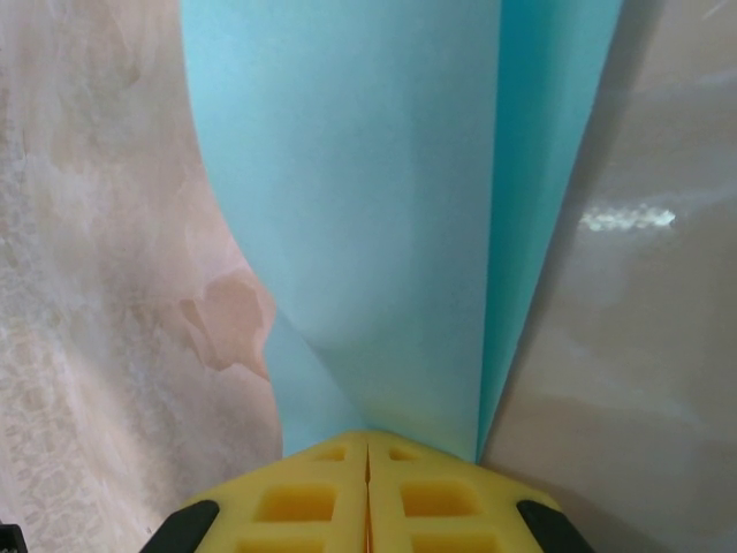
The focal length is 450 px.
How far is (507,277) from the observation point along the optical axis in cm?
6.7

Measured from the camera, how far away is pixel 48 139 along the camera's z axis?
0.181 metres

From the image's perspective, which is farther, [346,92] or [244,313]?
[244,313]

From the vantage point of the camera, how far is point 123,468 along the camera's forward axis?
195 millimetres

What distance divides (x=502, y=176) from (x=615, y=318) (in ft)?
0.082

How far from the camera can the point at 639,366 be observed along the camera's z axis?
0.061 metres

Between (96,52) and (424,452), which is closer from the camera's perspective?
(424,452)

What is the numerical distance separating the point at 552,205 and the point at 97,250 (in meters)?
0.168

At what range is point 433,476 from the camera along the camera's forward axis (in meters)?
0.071

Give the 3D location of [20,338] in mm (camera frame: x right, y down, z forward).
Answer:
(-211, 34, 271)

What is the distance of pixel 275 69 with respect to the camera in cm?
8.4

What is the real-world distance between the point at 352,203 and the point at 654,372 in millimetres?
53

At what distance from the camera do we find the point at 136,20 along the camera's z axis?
0.123 meters

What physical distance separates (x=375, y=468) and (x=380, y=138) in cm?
5.4

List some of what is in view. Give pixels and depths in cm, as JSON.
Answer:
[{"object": "folded paper", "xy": [380, 230], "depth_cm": 7.8}]

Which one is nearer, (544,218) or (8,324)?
(544,218)

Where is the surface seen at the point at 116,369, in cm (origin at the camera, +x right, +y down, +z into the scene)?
(-10.0, 3.5, 17.9)

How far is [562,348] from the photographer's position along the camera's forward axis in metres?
0.067
